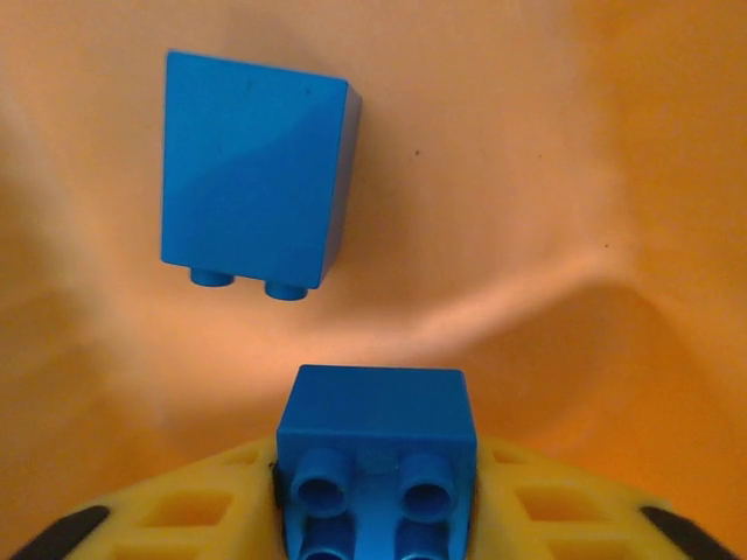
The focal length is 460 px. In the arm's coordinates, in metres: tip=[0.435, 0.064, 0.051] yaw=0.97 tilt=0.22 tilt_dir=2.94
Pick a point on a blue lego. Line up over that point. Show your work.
Blue lego: pixel (376, 449)
Spot straight below the gripper: (376, 458)
Offset right in the image ≈ 0.002 m
Offset up in the image ≈ 0.013 m
Image right, in the arm's axes = (cos(yaw), sin(yaw)) = (cos(0.97), sin(0.97)) = (0.565, 0.825)
Image up, in the arm's axes = (-sin(yaw), cos(yaw)) = (-0.825, 0.565)
Move = offset right * image right + offset up * image up = 0.002 * (0.565, 0.825) + 0.013 * (-0.825, 0.565) = (-0.010, 0.009) m
Target = tip + move = (0.435, 0.064) + (-0.010, 0.009) = (0.425, 0.073) m
Length of the move = sqrt((-0.010)^2 + 0.009^2) = 0.013 m
Lined up before the move (within 0.02 m)? 0.013 < 0.02, so yes
